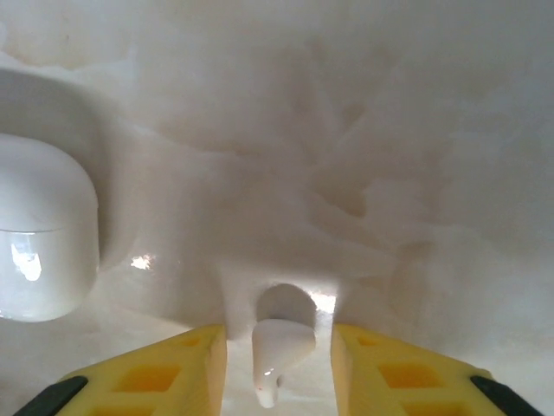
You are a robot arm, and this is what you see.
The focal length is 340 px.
Estimate the true distance between the surface at (399, 42) and the surface at (483, 75). I need it in meters.
About 0.017 m, straight-line.
Estimate the true distance between the surface at (257, 216) and the surface at (483, 96). I need it in meters.
About 0.053 m, straight-line.
Estimate the true distance between the surface at (117, 235) and the surface at (491, 123). I need it in meters.
About 0.090 m, straight-line.
Let me know whether the surface at (491, 123) is farther from the camera than 0.05 m. (yes/no)
Yes
Between the surface at (117, 235) and the surface at (399, 42), which is at greater depth?
That would be the surface at (117, 235).
Does the surface at (407, 285) fall at a range of less than 0.2 m from the camera? (yes/no)
Yes
Are the camera and the surface at (257, 216) separated by more than 0.038 m? (yes/no)
Yes
what depth is the surface at (483, 75) at
I need it in meters.
Roughly 0.065 m.
